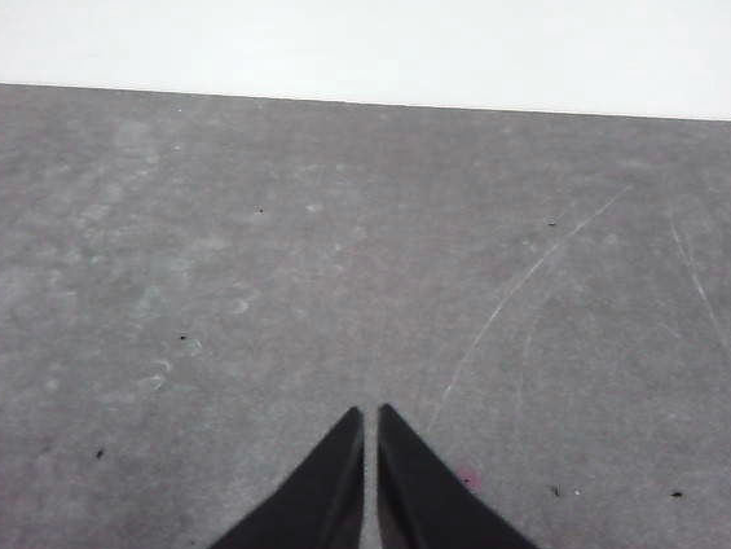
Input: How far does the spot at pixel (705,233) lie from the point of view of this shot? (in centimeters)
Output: 45.8 centimeters or so.
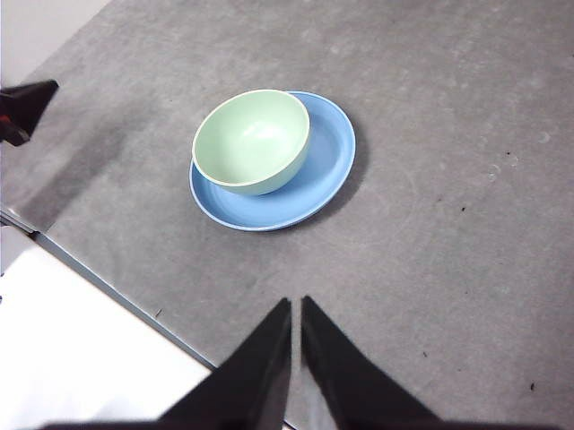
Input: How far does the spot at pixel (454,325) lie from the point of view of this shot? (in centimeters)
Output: 35.1 centimeters or so.
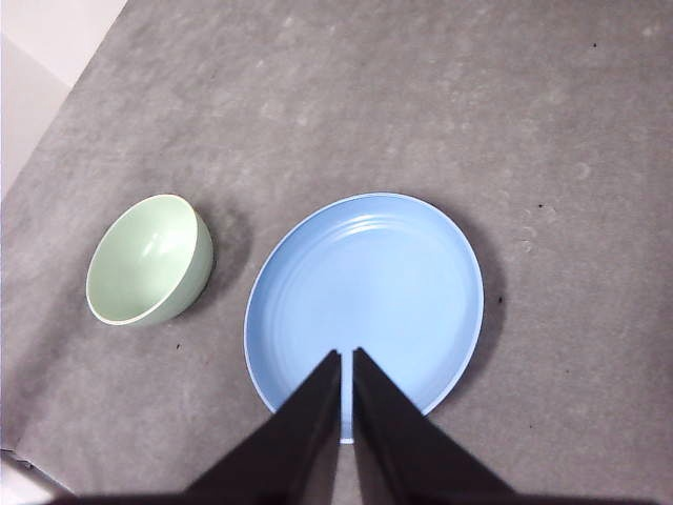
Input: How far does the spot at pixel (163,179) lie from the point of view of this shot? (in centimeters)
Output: 58.4 centimeters or so.
